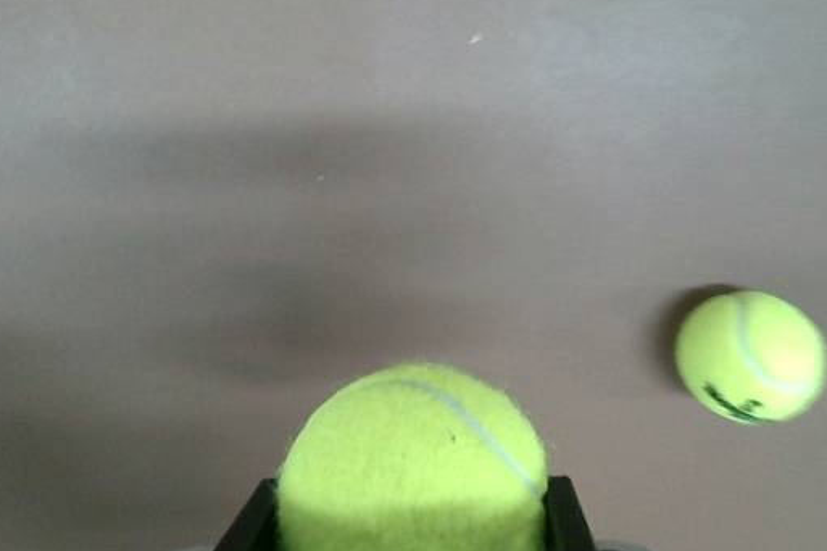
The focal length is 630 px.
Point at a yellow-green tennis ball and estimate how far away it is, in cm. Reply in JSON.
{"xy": [411, 480], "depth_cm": 12.1}
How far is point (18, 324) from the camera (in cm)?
35.1
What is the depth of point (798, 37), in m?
0.308
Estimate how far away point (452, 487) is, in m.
0.121
